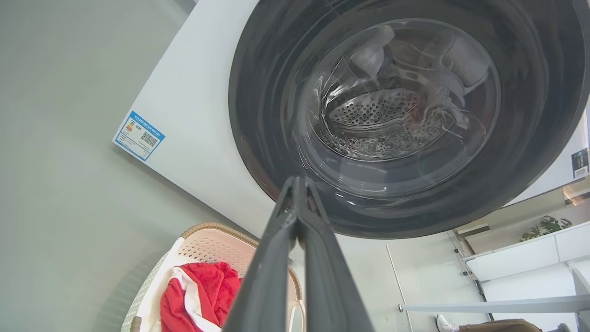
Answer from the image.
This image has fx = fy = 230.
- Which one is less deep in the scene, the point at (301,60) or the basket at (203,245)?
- The point at (301,60), it seems.
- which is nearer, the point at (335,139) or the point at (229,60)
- The point at (229,60) is nearer the lens.
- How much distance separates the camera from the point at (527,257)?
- The point at (527,257) sits about 236.9 cm away.
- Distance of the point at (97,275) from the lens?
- Its depth is about 35.7 cm.
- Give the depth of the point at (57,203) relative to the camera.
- Somewhere near 36.0 cm.
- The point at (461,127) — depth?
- Around 33.7 cm.
